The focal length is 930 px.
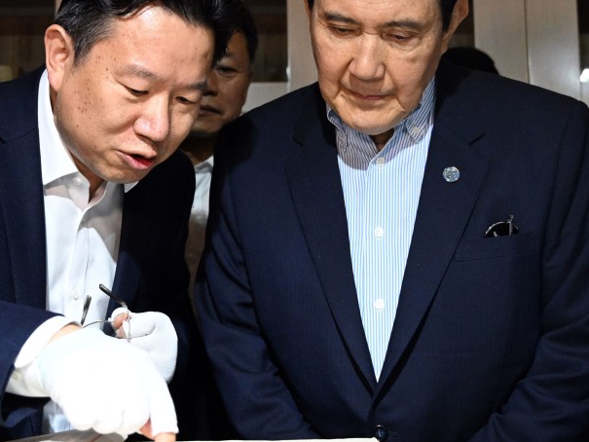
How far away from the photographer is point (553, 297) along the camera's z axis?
1.32 metres

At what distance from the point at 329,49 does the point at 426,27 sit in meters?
0.14

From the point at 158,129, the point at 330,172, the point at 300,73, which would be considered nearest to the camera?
the point at 158,129

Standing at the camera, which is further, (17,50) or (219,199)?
(17,50)

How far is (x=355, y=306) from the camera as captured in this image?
1295 mm

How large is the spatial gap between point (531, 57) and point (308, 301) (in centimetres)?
159

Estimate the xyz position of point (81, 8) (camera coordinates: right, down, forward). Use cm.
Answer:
(-29, -29, 123)

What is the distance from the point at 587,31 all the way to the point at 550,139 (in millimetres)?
1445

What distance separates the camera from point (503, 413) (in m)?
1.29

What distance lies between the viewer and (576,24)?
2.65 meters

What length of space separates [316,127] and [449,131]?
21 centimetres

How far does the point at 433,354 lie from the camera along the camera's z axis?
1.28 meters

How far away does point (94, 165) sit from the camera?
1254 millimetres

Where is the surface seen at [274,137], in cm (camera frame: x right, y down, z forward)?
(-3, -13, 147)

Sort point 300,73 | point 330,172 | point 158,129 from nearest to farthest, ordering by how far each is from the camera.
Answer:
point 158,129
point 330,172
point 300,73

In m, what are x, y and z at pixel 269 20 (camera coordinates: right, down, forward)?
(-0.07, -0.58, 2.68)

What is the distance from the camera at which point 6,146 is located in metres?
1.24

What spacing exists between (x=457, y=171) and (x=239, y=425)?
18.9 inches

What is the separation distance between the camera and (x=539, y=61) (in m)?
2.64

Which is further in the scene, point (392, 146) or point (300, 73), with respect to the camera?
point (300, 73)

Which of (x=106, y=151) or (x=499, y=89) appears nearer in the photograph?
(x=106, y=151)

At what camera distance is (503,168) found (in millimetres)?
1359

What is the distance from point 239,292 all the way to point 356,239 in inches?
7.6
